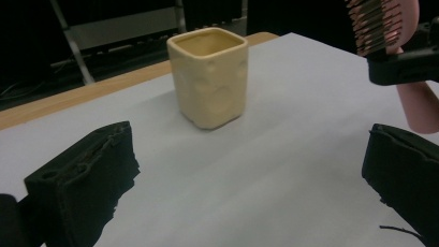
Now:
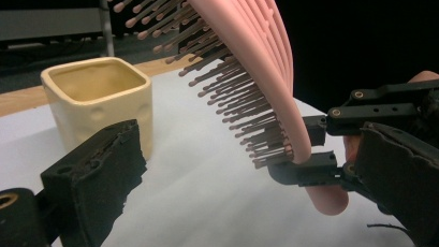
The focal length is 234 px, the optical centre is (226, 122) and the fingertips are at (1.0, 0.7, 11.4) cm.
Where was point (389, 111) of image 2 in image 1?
out of view
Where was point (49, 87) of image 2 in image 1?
[175, 49]
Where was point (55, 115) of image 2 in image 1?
[175, 75]
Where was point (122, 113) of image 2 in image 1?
[228, 67]
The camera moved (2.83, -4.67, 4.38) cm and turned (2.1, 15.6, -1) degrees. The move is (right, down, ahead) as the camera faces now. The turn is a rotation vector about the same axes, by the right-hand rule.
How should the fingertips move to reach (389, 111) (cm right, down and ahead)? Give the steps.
Match in image 1: out of view, so can't triangulate
Depth by eye ≈ 14.3 cm
Right of the camera = (x − centre x) × depth ÷ focal length = (389 − 226) × 14.3 ÷ 234 = 10.0 cm
Down from the camera = (y − centre y) × depth ÷ focal length = (111 − 122) × 14.3 ÷ 234 = -0.7 cm
From the fingertips = (right, down, depth) − fingertips = (10.0, -0.7, 14.3) − (1.0, 0.7, 11.4) = (9.0, -1.4, 2.9) cm
Would the fingertips close on that exact spot? no
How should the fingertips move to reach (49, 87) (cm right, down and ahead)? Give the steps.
Match in image 1: (175, 49)
Lens distortion: small
Without the rotation = (175, 49) rotated by (-2.1, -15.6, 1) degrees = (105, 50)
Disparity in x = 105 − 49 = 56 px
Pixels from centre = 105 − 226 = -121 px
Depth = (focal length × move right − pixels from centre × move ahead) ÷ disparity = (234 × 2.83 − (-121) × 4.38) ÷ 56 = (662.22 − (-529.98)) ÷ 56 = 1192.2 ÷ 56 = 21.3 cm
Right of the camera ≈ -16.3 cm
Down from the camera ≈ -3.2 cm
From the fingertips = (right, down, depth) − fingertips = (-16.3, -3.2, 21.3) − (1.0, 0.7, 11.4) = (-17.3, -3.9, 9.9) cm
Would the fingertips close on that exact spot? no
